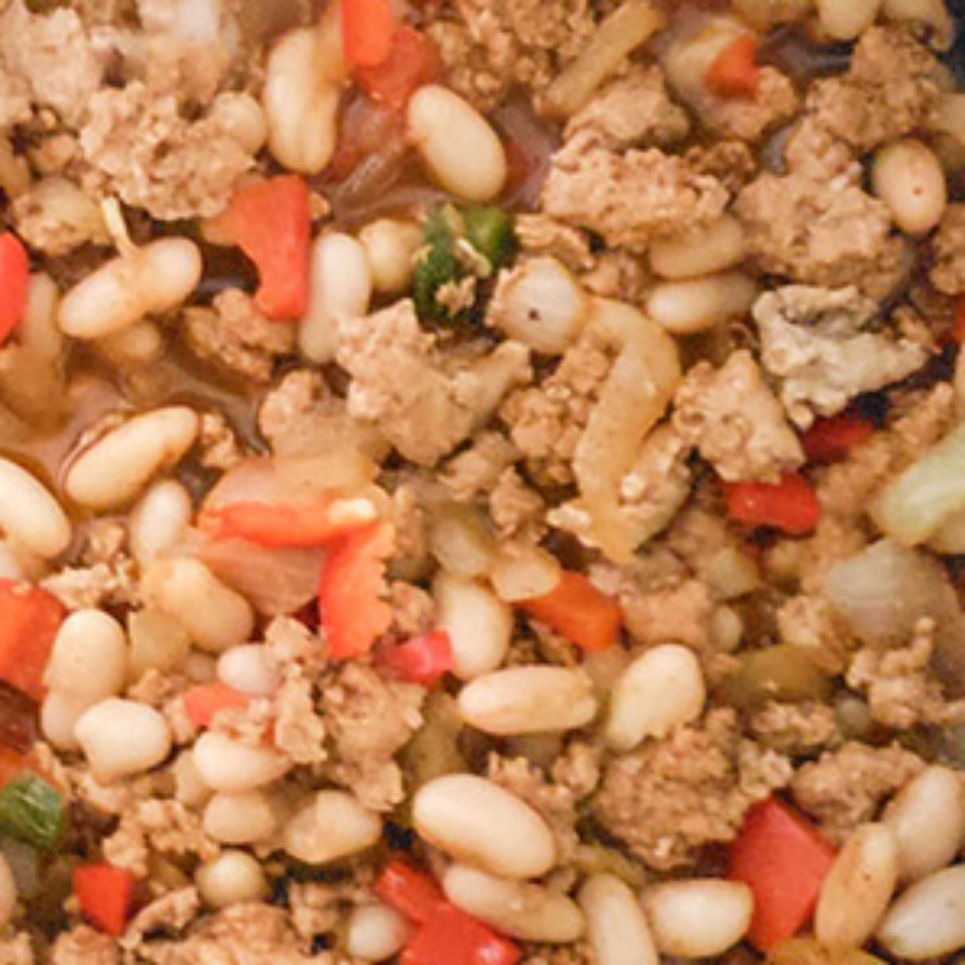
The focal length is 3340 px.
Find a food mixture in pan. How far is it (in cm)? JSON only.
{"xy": [315, 484], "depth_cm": 41.7}
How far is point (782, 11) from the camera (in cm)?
43.3
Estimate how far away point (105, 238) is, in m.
0.427
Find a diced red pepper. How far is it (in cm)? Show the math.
Pixel: (778, 869)
Edges: (778, 798), (778, 943)
Size in pixels = 943 − 798 = 145 px
Actual size ≈ 1.9 cm
Depth = focal length × actual size ÷ size in pixels = 3340 × 1.9 ÷ 145 = 43.8 cm
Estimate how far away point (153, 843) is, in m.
0.420
